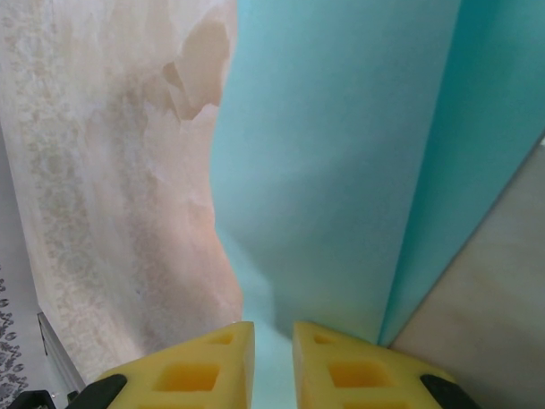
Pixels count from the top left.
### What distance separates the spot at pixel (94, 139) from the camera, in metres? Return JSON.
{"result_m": 0.198}

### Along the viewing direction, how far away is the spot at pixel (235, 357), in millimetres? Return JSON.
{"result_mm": 70}

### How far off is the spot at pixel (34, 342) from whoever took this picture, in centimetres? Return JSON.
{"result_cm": 58.7}

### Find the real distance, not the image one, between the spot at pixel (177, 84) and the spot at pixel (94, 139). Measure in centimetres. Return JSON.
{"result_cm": 10.2}

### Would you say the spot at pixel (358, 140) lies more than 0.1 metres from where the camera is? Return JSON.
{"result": false}

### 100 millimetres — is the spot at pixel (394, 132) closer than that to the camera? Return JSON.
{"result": true}

